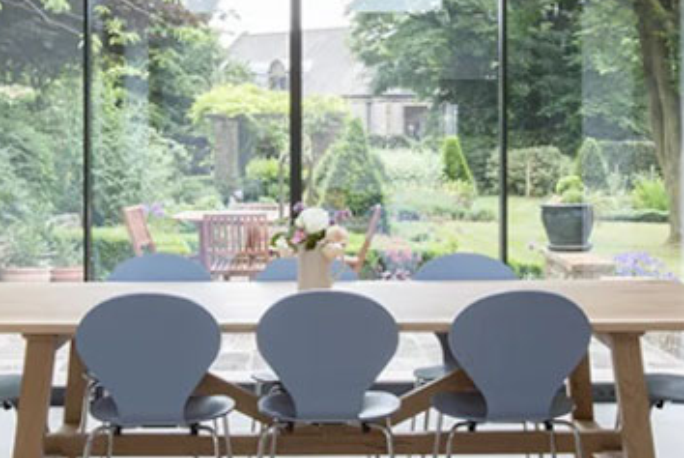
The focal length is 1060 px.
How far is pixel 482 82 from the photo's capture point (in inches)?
220

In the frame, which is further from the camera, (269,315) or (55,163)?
(55,163)

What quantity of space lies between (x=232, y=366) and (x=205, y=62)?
1606mm

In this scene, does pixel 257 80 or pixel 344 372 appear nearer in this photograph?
pixel 344 372

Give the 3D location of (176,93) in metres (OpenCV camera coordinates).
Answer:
(-0.88, -0.72, 5.59)

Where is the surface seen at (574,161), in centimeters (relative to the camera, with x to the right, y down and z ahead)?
(123, -36, 563)

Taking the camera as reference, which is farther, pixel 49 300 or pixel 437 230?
pixel 437 230

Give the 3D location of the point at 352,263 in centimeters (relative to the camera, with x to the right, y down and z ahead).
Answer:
(6, 18, 568)

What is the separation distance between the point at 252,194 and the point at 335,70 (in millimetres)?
790

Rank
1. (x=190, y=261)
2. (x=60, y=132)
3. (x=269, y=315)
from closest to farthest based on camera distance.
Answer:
(x=269, y=315) → (x=190, y=261) → (x=60, y=132)

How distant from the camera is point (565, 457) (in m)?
4.74

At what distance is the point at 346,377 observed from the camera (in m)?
3.39

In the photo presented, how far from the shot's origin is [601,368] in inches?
228

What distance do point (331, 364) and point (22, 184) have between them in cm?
285

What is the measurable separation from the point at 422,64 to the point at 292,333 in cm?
264

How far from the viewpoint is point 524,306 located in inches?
131

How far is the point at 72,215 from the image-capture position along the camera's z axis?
18.5ft

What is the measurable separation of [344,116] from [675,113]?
176 cm

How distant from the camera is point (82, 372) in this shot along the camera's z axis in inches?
162

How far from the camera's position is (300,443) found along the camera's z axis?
3.74m

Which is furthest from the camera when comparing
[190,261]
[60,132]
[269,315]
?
[60,132]

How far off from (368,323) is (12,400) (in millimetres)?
1346

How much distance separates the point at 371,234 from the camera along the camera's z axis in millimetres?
5672
